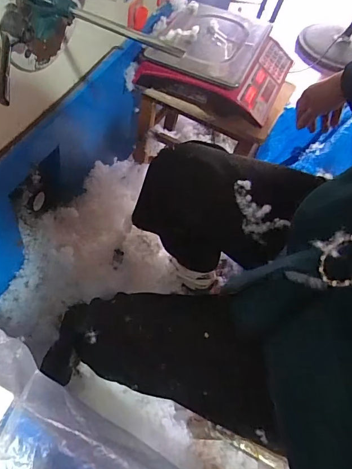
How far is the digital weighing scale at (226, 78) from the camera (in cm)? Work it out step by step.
Edge pixels: (153, 31), (285, 80)
Real size ≈ 35.7 cm
Size in pixels = sqrt((285 - 153)^2 + (80 - 31)^2) = 141 px
Focal length ≈ 360 px
Distance = focal length * real size / size in pixels = 360 * 35.7 / 141 = 91.1 cm
